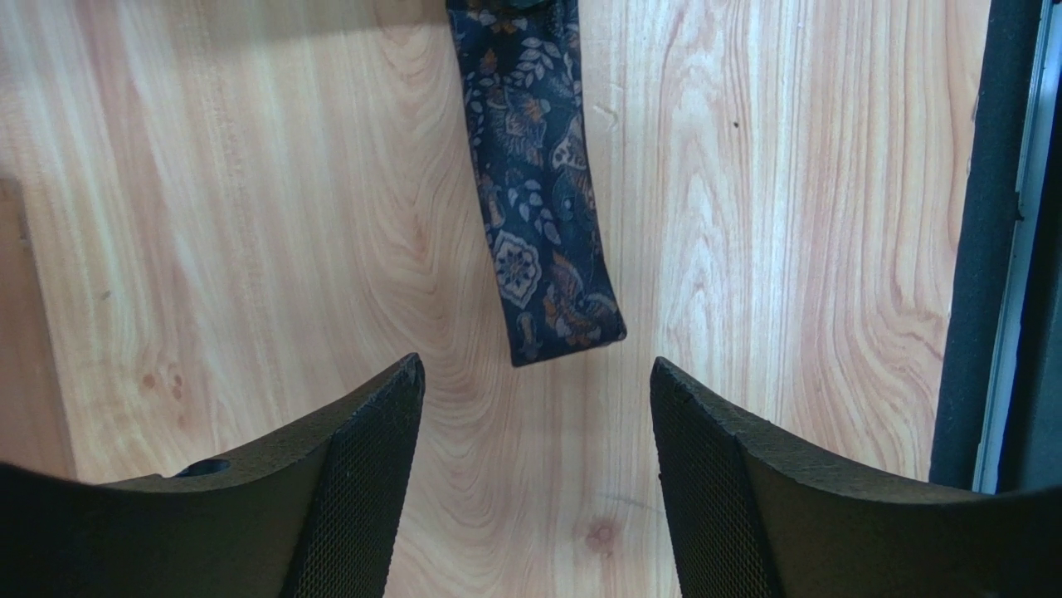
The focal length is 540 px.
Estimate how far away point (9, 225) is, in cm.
17.9
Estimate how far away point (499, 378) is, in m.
0.19
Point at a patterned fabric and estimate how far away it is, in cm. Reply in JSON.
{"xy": [514, 34], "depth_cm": 15.3}
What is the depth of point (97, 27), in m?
0.17
